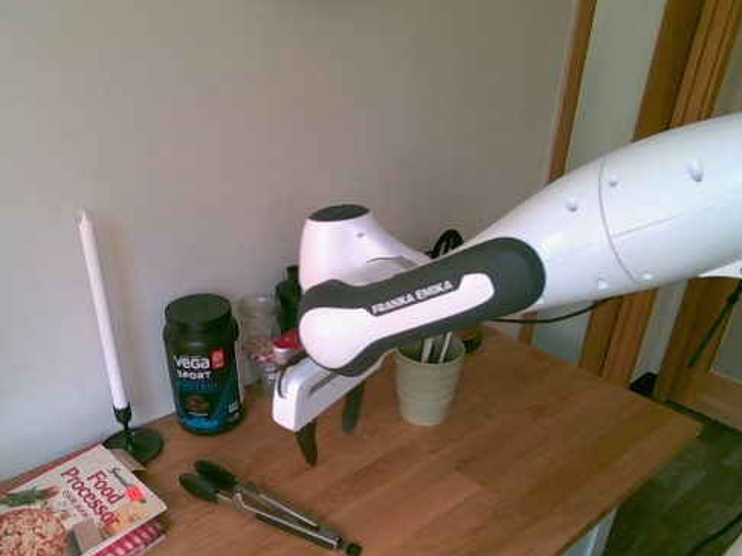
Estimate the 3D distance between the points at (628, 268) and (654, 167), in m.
0.07
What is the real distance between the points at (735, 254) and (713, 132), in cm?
8.5
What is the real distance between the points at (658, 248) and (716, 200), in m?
0.04
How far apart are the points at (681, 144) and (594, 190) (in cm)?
5.8
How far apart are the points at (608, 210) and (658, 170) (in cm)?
3.8
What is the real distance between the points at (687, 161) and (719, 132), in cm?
2.4
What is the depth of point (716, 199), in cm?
39.0
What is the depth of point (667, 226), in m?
0.41
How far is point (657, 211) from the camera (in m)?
0.41
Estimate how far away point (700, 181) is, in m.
0.39
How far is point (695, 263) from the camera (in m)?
0.43
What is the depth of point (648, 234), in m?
0.42
